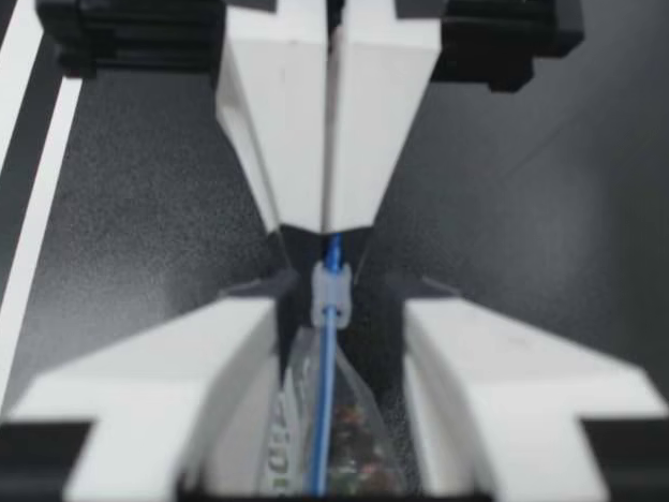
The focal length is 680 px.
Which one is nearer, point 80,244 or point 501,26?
point 501,26

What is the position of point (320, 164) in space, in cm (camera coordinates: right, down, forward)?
(-0.3, -2.0, 16.2)

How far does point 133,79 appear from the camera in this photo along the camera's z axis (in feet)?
1.182

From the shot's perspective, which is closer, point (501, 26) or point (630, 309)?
point (501, 26)

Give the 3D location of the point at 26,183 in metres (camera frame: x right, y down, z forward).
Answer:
(-0.148, -0.032, 0.328)

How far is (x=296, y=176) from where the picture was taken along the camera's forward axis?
0.530 ft

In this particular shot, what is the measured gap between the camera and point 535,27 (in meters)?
0.186

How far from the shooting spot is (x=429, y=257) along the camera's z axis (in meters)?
0.330

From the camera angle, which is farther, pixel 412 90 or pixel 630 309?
pixel 630 309

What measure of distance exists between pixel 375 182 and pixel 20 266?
0.209m

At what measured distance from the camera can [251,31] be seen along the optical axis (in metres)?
0.150

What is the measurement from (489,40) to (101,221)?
0.206m

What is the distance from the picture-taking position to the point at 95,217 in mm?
321

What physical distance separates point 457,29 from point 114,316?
196 millimetres

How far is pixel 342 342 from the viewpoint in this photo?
305mm

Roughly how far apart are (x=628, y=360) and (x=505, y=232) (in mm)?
83

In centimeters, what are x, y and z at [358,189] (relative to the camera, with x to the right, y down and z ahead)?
(0.6, -1.5, 16.5)

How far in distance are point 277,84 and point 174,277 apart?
6.88 inches

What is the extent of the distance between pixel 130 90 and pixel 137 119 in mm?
20

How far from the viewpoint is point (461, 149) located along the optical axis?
1.180ft

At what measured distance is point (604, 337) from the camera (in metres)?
0.319
